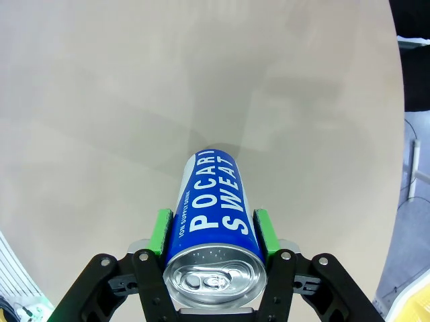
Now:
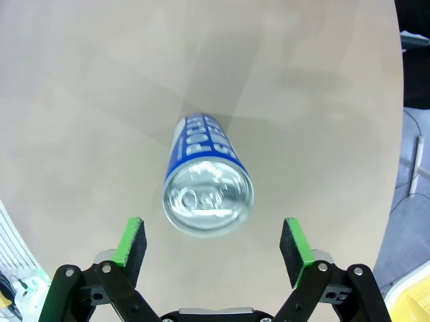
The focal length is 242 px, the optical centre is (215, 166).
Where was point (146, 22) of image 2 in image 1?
[147, 49]
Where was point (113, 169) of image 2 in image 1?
[120, 203]
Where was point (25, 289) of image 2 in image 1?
[30, 316]
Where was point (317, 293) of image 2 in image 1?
on the gripper
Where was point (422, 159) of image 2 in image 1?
[420, 163]
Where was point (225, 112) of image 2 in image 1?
[233, 141]
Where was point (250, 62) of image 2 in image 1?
[256, 88]
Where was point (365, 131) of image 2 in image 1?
[369, 149]
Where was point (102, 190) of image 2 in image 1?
[108, 224]
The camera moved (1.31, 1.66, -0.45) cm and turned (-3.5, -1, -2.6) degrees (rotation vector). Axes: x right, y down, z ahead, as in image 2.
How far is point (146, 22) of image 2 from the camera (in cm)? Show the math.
Match in image 1: (147, 49)
Lens distortion: too large to triangulate
Depth ≈ 20.1 cm
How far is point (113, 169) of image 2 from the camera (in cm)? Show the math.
Match in image 1: (120, 203)
Lens distortion: too large to triangulate
Depth ≈ 25.5 cm
